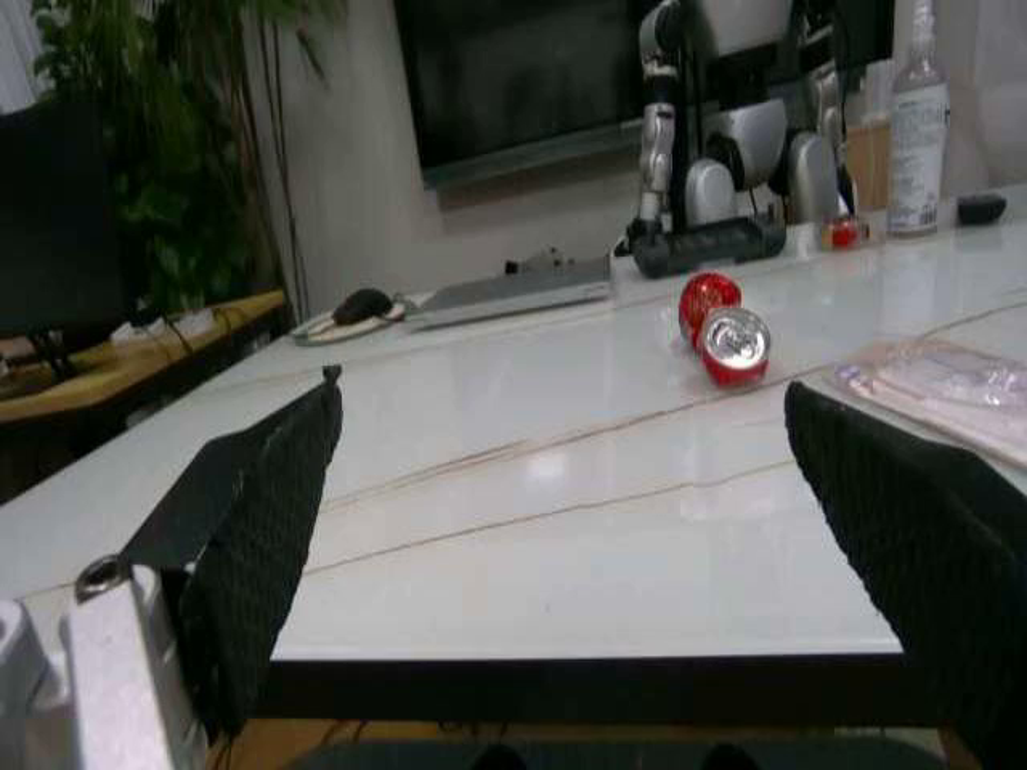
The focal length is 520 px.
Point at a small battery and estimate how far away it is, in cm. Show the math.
Position in the image: (735, 340)
Endpoints: (700, 348), (771, 348)
Apparent size = 771 - 700 = 71 px
True size ≈ 5.3 cm
Distance from the camera = focal length × true size / apparent size = 520 × 5.3 / 71 = 38.8 cm
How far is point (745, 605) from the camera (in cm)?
23.4
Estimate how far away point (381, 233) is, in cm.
272.7
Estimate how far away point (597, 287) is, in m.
0.708
